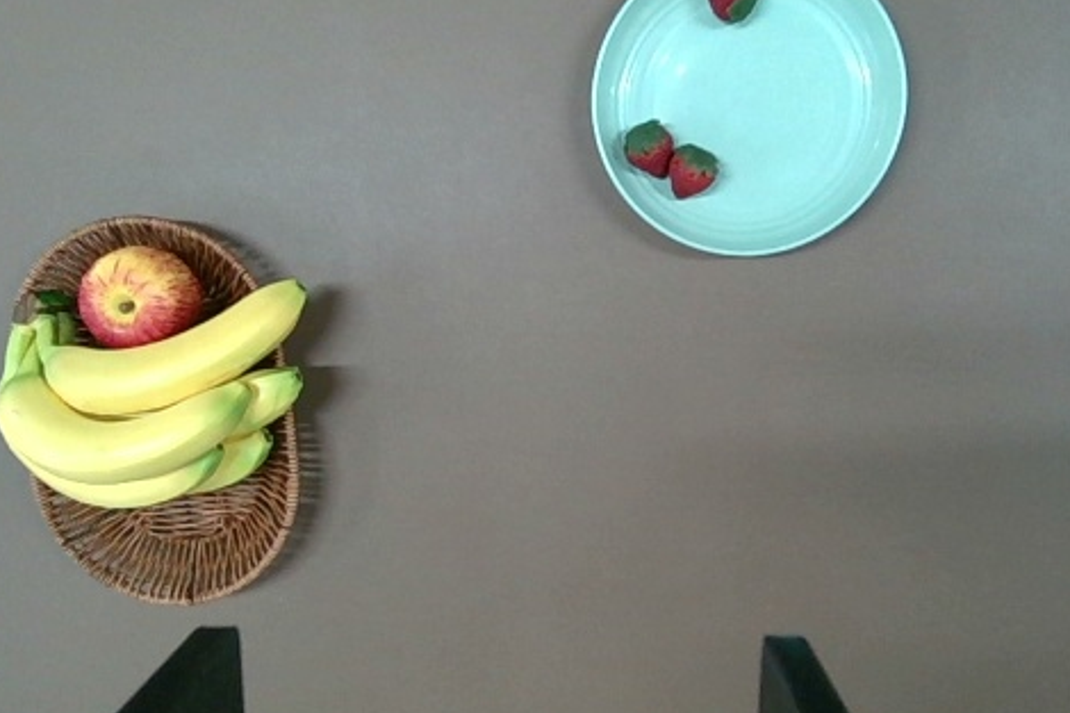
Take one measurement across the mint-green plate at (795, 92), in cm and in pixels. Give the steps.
Actual size ≈ 19.8 cm
Opposite edges: (593, 96), (907, 96)
Size in the image = 907 - 593 = 314 px
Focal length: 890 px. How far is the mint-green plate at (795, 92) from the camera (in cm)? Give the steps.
Depth = focal length * actual size / size in the image = 890 * 19.8 / 314 = 56.1 cm
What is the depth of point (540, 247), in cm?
61.2
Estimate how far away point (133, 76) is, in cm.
62.4
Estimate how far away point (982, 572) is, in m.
0.608
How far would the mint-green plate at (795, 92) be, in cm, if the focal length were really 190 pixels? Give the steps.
Depth = focal length * actual size / size in the image = 190 * 19.8 / 314 = 12.0 cm
